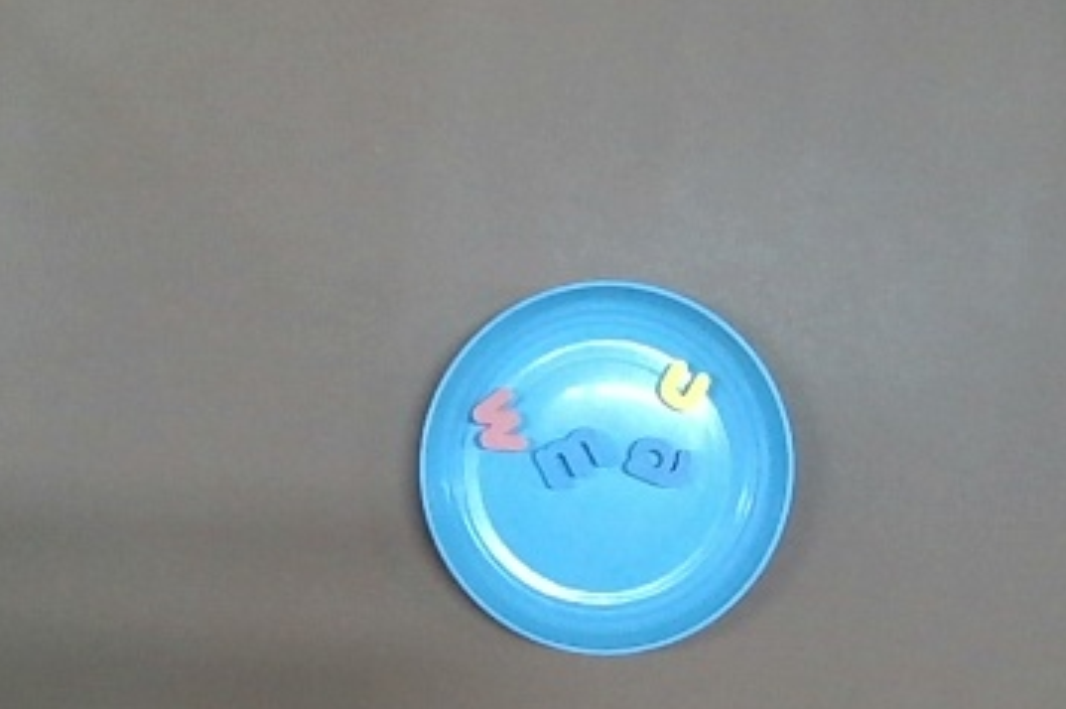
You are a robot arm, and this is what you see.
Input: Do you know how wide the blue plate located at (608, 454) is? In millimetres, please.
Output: 197 mm.
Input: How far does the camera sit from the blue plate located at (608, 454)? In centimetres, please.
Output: 62.5 cm.
